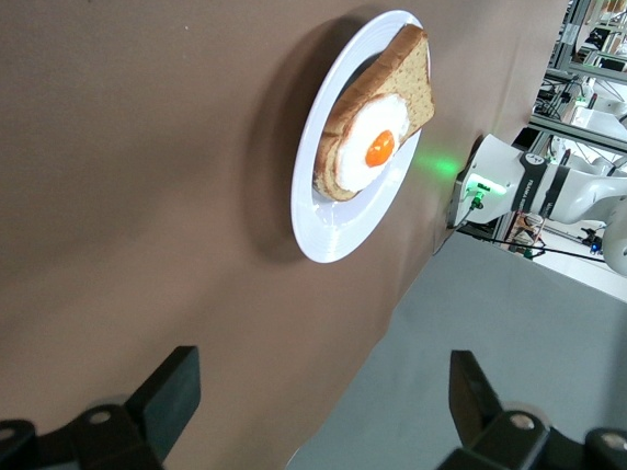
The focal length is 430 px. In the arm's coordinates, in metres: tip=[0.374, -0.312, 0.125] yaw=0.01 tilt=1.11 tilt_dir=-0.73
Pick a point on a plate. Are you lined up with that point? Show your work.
Plate: at (330, 229)
Where the gripper would land if lowered vertically: (113, 239)
Error right in the picture ≈ 0.157 m
Error up in the picture ≈ -0.111 m, ignoring height (the point only appears above the landing spot because of the viewpoint)
Picture right, in the arm's axes = (cos(yaw), sin(yaw)) = (cos(0.01), sin(0.01)) = (1.000, 0.010)
Picture up, in the arm's axes = (-sin(yaw), cos(yaw)) = (-0.010, 1.000)
Move = error right × picture right + error up × picture up = 0.157 × (1.000, 0.010) + (-0.111) × (-0.010, 1.000) = (0.158, -0.109) m
New position = tip + move = (0.374, -0.312) + (0.158, -0.109) = (0.532, -0.421) m
Distance to move = √(0.158² + (-0.109)²) = 0.192 m
Lined up (within 0.02 m)? 0.192 ≥ 0.02, so no
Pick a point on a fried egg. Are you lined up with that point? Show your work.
Fried egg: at (378, 128)
Where the gripper would land if lowered vertically: (113, 239)
Error right in the picture ≈ 0.206 m
Error up in the picture ≈ -0.026 m, ignoring height (the point only appears above the landing spot because of the viewpoint)
Picture right, in the arm's axes = (cos(yaw), sin(yaw)) = (cos(0.01), sin(0.01)) = (1.000, 0.010)
Picture up, in the arm's axes = (-sin(yaw), cos(yaw)) = (-0.010, 1.000)
Move = error right × picture right + error up × picture up = 0.206 × (1.000, 0.010) + (-0.026) × (-0.010, 1.000) = (0.206, -0.024) m
New position = tip + move = (0.374, -0.312) + (0.206, -0.024) = (0.580, -0.336) m
Distance to move = √(0.206² + (-0.024)²) = 0.207 m
Lined up (within 0.02 m)? 0.207 ≥ 0.02, so no
